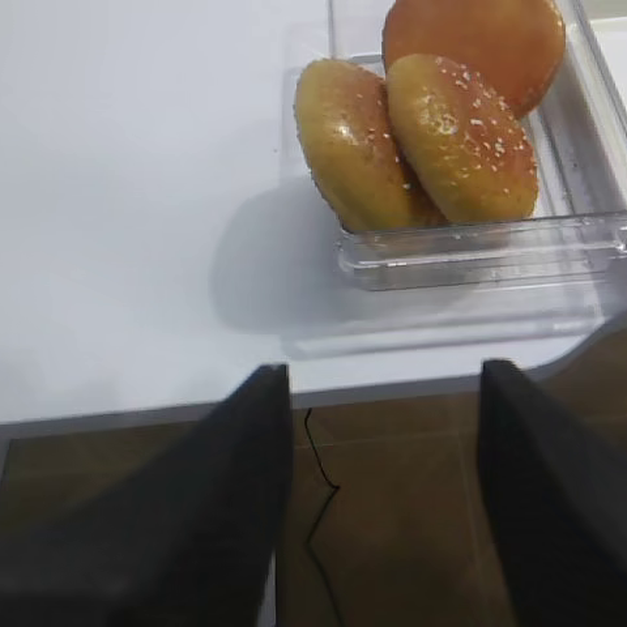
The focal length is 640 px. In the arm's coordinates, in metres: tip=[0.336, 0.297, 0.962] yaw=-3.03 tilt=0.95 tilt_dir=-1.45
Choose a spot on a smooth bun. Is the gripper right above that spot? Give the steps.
Smooth bun: at (480, 39)
Where the gripper would land: (380, 566)
Error right in the image ≈ 0.055 m
Error up in the image ≈ 0.249 m
Image right, in the arm's axes = (cos(yaw), sin(yaw)) = (cos(-3.03), sin(-3.03)) = (-0.994, -0.111)
Image up, in the arm's axes = (-sin(yaw), cos(yaw)) = (0.111, -0.994)
Move = error right × image right + error up × image up = 0.055 × (-0.994, -0.111) + 0.249 × (0.111, -0.994) = (-0.027, -0.254) m
Goal = tip + move = (0.336, 0.297) + (-0.027, -0.254) = (0.309, 0.043) m
Length of the move = √((-0.027)² + (-0.254)²) = 0.255 m
Lined up (within 0.02 m)? 0.255 ≥ 0.02, so no
